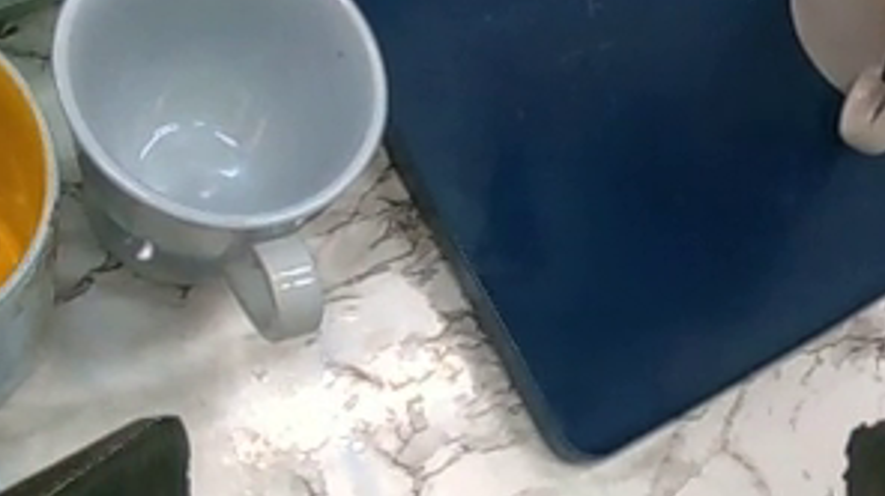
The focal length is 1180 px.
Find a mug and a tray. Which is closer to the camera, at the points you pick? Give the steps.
Mug: at (213, 64), depth ≈ 35.3 cm
Tray: at (653, 213), depth ≈ 46.5 cm
Compare the depths: 35.3 < 46.5
Answer: mug
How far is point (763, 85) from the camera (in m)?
0.508
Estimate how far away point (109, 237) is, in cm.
36.3
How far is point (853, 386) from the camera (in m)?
0.486
